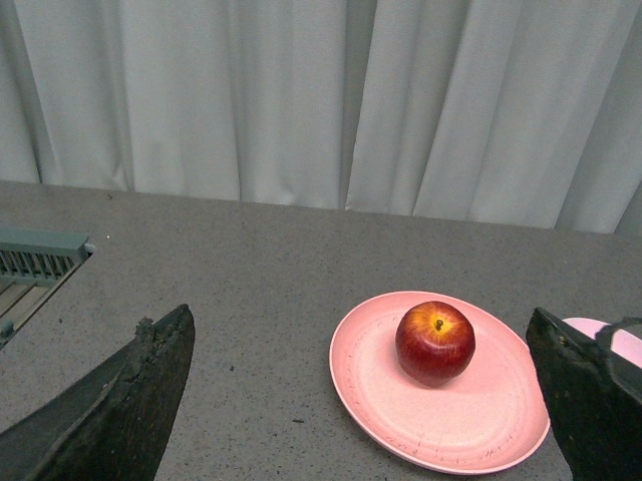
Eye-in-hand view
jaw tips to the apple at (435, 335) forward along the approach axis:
9 in
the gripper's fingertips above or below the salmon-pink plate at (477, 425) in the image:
Above
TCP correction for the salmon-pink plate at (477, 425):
Right 6 in and down 11 in
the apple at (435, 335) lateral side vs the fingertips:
Right
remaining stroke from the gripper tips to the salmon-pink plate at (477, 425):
7 in
